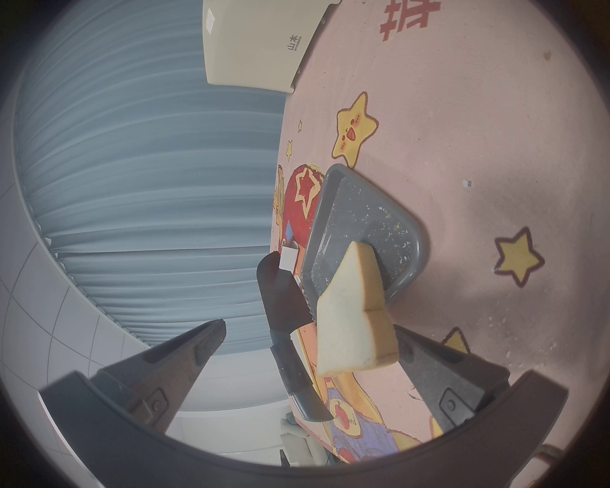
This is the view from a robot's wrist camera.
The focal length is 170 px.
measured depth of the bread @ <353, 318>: 86 mm
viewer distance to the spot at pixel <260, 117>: 649 mm
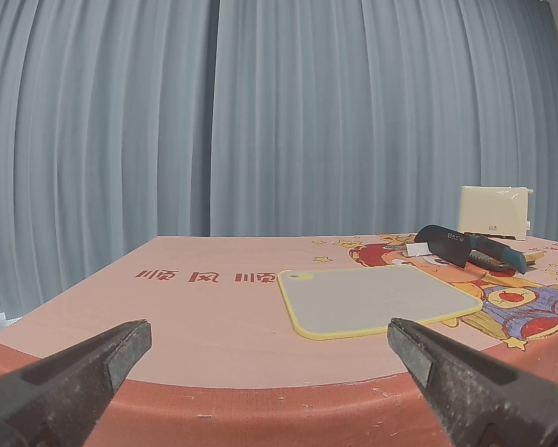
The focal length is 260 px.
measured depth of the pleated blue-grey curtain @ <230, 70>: 1079 mm
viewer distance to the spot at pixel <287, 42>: 1097 mm
